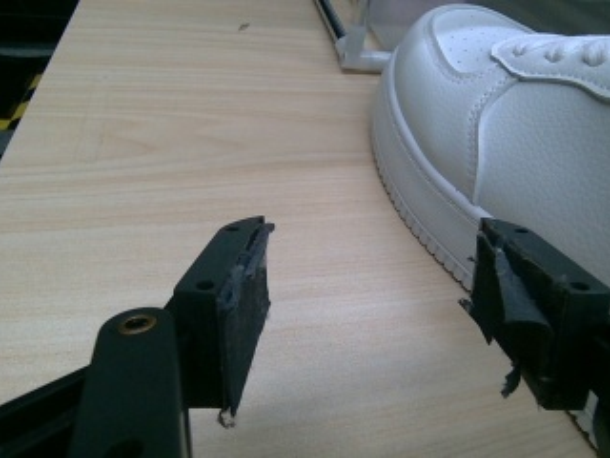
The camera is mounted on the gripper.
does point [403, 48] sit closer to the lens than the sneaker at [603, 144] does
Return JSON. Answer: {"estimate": false}
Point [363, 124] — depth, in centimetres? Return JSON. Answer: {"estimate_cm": 22.8}
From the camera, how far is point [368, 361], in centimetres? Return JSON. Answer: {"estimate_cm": 13.0}
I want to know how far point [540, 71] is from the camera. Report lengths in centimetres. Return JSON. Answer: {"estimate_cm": 13.2}
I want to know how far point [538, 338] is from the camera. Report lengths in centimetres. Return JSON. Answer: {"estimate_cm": 6.7}
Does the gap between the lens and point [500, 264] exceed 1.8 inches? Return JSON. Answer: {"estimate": true}
